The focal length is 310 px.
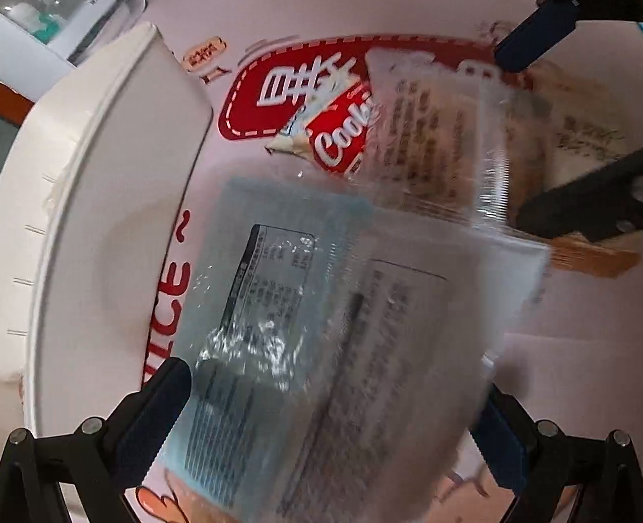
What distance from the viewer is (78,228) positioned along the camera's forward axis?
0.110m

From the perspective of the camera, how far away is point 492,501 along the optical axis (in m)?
0.097

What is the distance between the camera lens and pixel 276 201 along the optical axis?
0.113 metres

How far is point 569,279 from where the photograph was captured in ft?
0.367

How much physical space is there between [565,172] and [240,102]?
20.3 centimetres

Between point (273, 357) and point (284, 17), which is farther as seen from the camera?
point (284, 17)

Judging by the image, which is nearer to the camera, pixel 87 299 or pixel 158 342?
pixel 87 299

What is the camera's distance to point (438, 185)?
9.4 cm

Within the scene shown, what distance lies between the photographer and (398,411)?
0.246 ft

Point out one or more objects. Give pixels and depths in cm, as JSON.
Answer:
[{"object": "white bin", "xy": [82, 234], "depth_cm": 11.3}, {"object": "pale blue snack packet", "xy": [319, 335], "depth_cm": 9.2}]

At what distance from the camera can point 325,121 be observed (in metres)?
0.144

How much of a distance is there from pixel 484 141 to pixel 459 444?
0.099 metres

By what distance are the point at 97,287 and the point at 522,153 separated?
21.8 cm

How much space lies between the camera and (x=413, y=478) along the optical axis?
0.069 m

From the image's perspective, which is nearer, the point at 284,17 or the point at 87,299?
the point at 87,299

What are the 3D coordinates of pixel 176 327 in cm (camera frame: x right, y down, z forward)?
(-8.5, 3.8, 16.6)

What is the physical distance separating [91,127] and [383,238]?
0.137m

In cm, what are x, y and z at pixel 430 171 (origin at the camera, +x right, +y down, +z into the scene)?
(3.6, -3.0, 9.7)
